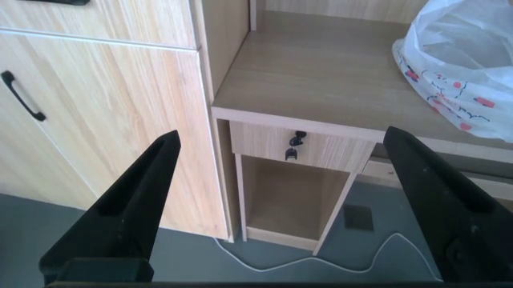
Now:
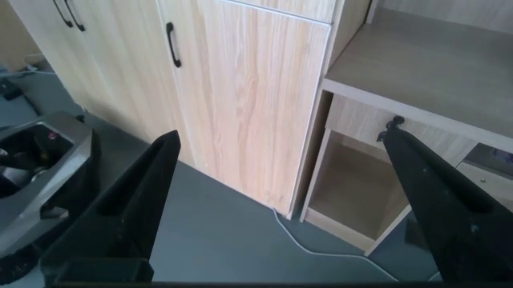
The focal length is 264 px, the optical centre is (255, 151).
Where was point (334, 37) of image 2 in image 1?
[208, 60]
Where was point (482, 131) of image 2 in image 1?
[376, 132]
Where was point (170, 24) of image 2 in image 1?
[7, 73]
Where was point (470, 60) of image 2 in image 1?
[354, 54]
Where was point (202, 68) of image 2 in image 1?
[72, 116]
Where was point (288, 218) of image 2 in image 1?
[231, 241]
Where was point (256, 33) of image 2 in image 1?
[118, 70]
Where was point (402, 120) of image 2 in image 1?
[304, 134]
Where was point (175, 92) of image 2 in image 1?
[53, 146]
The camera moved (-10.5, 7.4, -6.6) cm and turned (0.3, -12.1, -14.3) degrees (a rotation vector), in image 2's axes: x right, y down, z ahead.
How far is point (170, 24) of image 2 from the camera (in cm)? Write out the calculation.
In image 1: (7, 73)
Lens distortion: small
With the camera's turn undone = (7, 73) rotated by (-0.3, 12.1, 14.3) degrees = (117, 41)
Disparity in x = 117 - 170 = -53 px
Pixels from centre = 117 - 255 = -138 px
Depth = (focal length · move right - pixels from centre · move ahead) / disparity = (264 · (-10.5) - (-138) · (-6.6)) / (-53) = (-2772 - 910.8) / (-53) = -3682.8 / (-53) = 69.5 cm
